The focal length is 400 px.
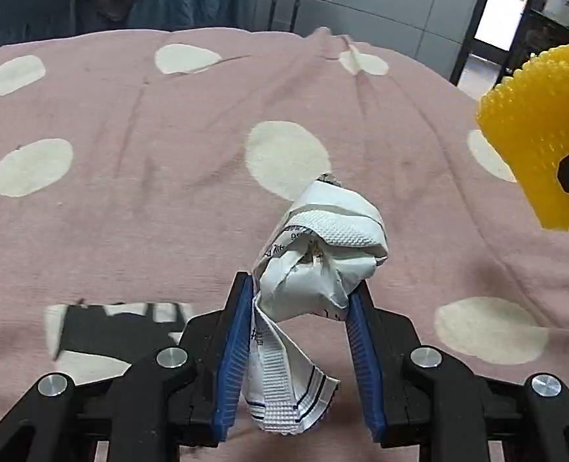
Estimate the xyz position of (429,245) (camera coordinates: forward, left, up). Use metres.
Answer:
(0.277, -0.104, -0.012)

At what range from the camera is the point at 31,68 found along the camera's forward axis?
35.4 cm

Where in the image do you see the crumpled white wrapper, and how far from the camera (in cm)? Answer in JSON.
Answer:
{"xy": [323, 243], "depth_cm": 12.2}

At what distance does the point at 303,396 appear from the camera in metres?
0.12

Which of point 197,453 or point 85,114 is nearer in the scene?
point 197,453

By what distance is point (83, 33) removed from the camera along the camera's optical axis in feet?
2.40

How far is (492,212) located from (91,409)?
0.959 feet

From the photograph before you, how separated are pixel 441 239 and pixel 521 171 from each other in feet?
0.40

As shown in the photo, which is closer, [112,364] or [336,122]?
[112,364]

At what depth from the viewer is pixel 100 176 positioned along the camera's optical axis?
24.9 cm

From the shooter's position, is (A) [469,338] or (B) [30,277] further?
(A) [469,338]

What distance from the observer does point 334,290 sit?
0.12 metres

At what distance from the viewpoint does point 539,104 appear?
135 millimetres

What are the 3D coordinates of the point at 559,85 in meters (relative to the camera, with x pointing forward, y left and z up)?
(0.123, -0.108, 0.054)

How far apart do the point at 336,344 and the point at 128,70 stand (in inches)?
12.47

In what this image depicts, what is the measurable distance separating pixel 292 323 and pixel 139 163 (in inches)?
5.97

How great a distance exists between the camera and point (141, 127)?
0.29 meters

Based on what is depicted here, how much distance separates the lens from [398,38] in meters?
1.20
